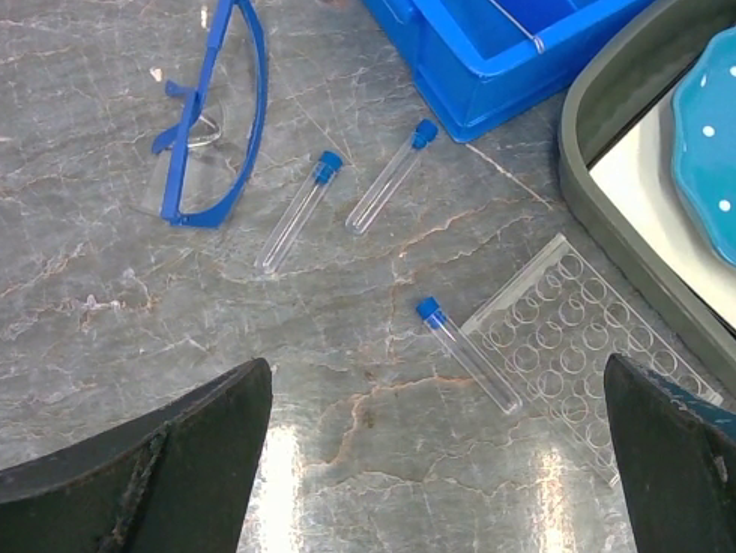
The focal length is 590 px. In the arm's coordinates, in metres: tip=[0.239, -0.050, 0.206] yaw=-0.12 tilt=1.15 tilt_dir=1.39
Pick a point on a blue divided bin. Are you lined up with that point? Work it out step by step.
Blue divided bin: at (481, 72)
Spot straight below the gripper: (399, 422)
Gap right in the image ≈ 0.035 m
Gap up in the image ≈ 0.170 m
Image right, in the arm's axes = (cos(yaw), sin(yaw)) = (cos(-0.12), sin(-0.12)) = (0.993, -0.120)
Image up, in the arm's axes = (-sin(yaw), cos(yaw)) = (0.120, 0.993)
Move = gap right · image right + gap up · image up = 0.035 · (0.993, -0.120) + 0.170 · (0.120, 0.993) = (0.055, 0.165) m
New position = tip + move = (0.239, -0.050) + (0.055, 0.165) = (0.294, 0.115) m
Length of the move = √(0.055² + 0.165²) = 0.174 m
Lined up (within 0.02 m)? 0.174 ≥ 0.02, so no
